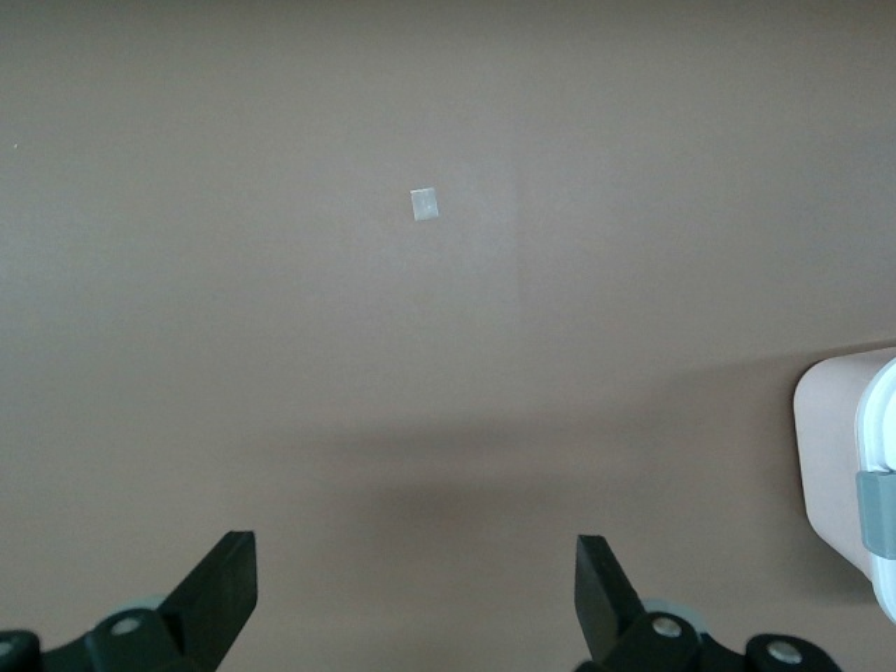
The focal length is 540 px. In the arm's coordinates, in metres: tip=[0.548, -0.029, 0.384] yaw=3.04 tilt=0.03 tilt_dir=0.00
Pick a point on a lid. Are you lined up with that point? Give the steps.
Lid: at (875, 416)
Where the gripper would land: (455, 369)
Error right in the image: about 0.314 m
Error up in the image: about -0.020 m
Image right, in the arm's axes = (cos(yaw), sin(yaw)) = (cos(3.04), sin(3.04)) = (-0.995, 0.101)
Image up, in the arm's axes = (-sin(yaw), cos(yaw)) = (-0.101, -0.995)
Move = error right * image right + error up * image up = 0.314 * (-0.995, 0.101) + (-0.020) * (-0.101, -0.995) = (-0.310, 0.052) m
Target = tip + move = (0.548, -0.029) + (-0.310, 0.052) = (0.238, 0.023) m
Distance to move = sqrt((-0.310)^2 + 0.052^2) = 0.314 m
Lined up (within 0.02 m)? 0.314 >= 0.02, so no
